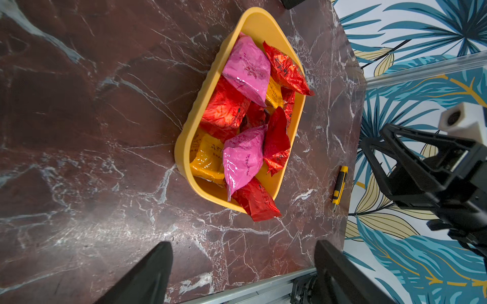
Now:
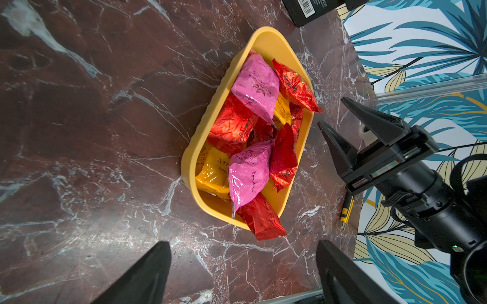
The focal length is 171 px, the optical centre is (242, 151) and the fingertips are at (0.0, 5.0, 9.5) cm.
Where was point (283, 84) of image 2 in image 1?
[274, 68]
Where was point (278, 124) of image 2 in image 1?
[270, 109]
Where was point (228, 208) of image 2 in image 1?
[224, 193]
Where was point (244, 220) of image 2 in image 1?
[240, 203]
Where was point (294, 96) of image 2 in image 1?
[286, 80]
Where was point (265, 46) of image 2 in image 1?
[255, 28]
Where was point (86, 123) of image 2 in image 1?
[72, 112]
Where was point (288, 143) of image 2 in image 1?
[280, 127]
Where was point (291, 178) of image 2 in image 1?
[284, 161]
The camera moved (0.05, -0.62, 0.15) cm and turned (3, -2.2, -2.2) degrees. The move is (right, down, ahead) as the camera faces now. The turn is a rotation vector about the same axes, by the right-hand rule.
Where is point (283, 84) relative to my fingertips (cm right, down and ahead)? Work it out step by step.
In image 1: (274, 68)
Lens distortion: small
Without the rotation = (274, 68) rotated by (-3, 2.2, 2.2) degrees = (283, 80)
Parallax in y = 80 - 84 = -4 px, too small to triangulate
Estimated depth ~ 24.4 cm
Right of the camera ~ 5.9 cm
Down from the camera ~ -9.0 cm
Offset = (right, down, depth) - fingertips = (5.9, -9.0, 24.4) - (0.0, 5.0, 9.5) = (5.9, -14.0, 14.9) cm
Between the fingers? no
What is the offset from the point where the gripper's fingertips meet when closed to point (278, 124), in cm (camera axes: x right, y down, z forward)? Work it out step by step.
In image 1: (270, 109)
Lens distortion: small
Without the rotation = (270, 109) rotated by (-3, 2.2, 2.2) degrees = (278, 119)
Parallax in y = 119 - 124 = -5 px, too small to triangulate
Estimated depth ~ 25.2 cm
Right of the camera ~ 5.3 cm
Down from the camera ~ -3.7 cm
Offset = (right, down, depth) - fingertips = (5.3, -3.7, 25.2) - (0.0, 5.0, 9.5) = (5.3, -8.7, 15.7) cm
Between the fingers? no
